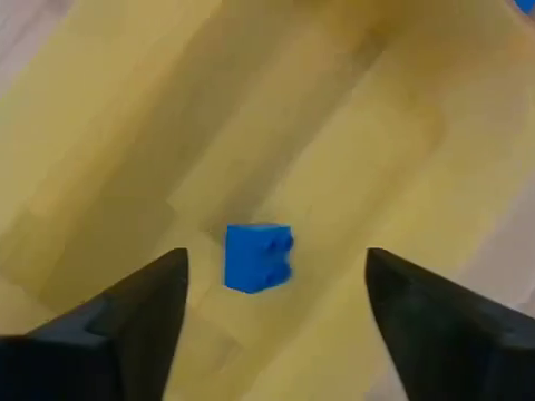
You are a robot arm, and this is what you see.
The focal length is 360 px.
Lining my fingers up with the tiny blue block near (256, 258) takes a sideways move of 6 millimeters to the left.
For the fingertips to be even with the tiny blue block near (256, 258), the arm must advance 66 millimeters.
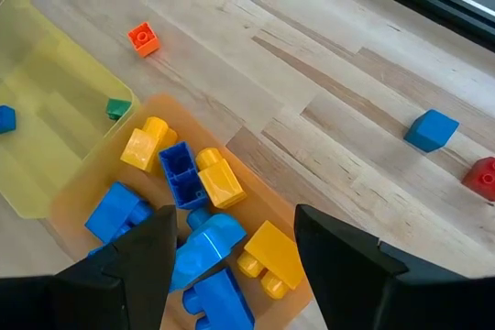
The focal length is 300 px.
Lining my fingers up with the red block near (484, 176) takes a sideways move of 258 millimeters to the right.
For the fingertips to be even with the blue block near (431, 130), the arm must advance 196 millimeters.
